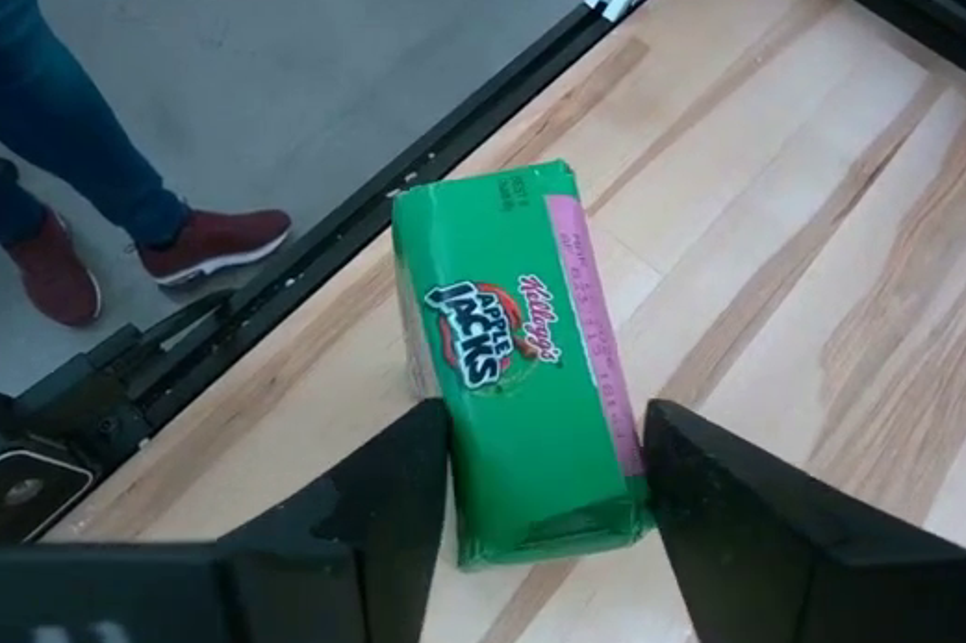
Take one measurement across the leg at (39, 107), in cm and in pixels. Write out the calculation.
Physical size ≈ 14.3 cm
Edges: (4, 143), (80, 67)
Size in the image = √((80 − 4)² + (143 − 67)²) = 107 px
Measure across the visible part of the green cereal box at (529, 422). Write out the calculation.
Physical size ≈ 7.0 cm
Edges: (470, 178), (561, 554)
Size in the image = √((561 − 470)² + (554 − 178)²) = 387 px
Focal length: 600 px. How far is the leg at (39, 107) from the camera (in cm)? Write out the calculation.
Distance = focal length × physical size / size in the image = 600 × 14.3 / 107 = 80.2 cm
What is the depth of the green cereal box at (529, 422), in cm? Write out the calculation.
Distance = focal length × physical size / size in the image = 600 × 7.0 / 387 = 10.9 cm
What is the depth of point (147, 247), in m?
1.01
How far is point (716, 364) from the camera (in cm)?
24.0
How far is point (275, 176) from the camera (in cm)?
117.9
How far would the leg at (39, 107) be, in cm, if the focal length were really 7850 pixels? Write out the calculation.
Distance = focal length × physical size / size in the image = 7850 × 14.3 / 107 = 1049.1 cm
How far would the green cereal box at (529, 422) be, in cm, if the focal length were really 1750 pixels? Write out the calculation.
Distance = focal length × physical size / size in the image = 1750 × 7.0 / 387 = 31.7 cm
